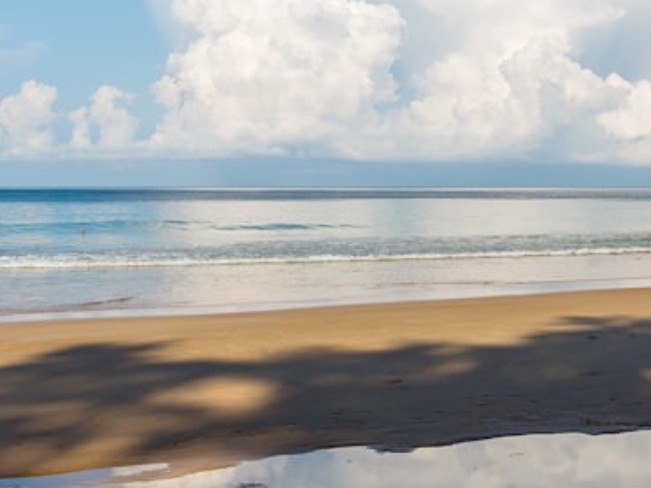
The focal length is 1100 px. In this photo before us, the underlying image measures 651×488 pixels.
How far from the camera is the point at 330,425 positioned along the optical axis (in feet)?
32.3

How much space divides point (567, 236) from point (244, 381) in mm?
42642

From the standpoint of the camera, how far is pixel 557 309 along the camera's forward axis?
17.7 metres

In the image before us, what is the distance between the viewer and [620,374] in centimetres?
1162

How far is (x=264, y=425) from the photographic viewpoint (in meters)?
9.99

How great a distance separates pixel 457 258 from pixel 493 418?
89.3 ft

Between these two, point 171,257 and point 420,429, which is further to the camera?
point 171,257

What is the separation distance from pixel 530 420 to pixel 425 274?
2008cm

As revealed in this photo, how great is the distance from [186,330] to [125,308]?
622cm

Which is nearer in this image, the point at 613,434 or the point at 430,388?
the point at 613,434

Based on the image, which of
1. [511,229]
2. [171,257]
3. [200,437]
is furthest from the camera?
[511,229]

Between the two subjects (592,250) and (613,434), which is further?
(592,250)

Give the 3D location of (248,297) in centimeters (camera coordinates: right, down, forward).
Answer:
(-161, 113, 2418)

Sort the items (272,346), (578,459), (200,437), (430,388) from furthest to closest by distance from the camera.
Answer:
(272,346), (430,388), (200,437), (578,459)

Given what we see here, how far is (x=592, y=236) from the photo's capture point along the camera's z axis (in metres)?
53.2

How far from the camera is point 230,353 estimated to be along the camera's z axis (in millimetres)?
14041

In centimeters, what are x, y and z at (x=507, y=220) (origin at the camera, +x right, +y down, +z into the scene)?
(1264, -159, 7502)

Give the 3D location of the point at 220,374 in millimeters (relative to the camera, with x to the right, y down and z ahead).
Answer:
(-1129, 1428, 12538)

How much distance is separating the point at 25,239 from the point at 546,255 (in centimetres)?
2652

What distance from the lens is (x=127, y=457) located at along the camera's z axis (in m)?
9.07

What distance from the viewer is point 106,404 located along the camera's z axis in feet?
36.9

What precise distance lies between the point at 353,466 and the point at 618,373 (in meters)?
4.46

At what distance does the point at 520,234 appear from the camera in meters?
55.7
